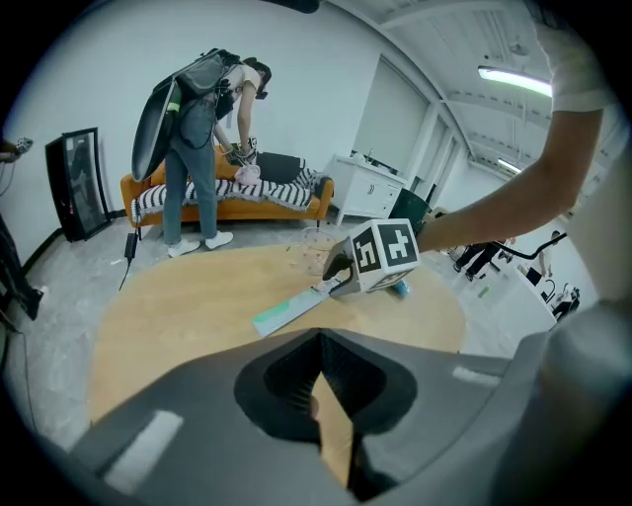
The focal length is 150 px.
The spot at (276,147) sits 1394mm from the camera.
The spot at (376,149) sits 2053mm from the camera.
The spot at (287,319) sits 255mm from the camera.
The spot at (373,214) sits 2027mm from the camera.
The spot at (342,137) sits 1595mm from the camera.
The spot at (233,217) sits 1060mm from the camera.
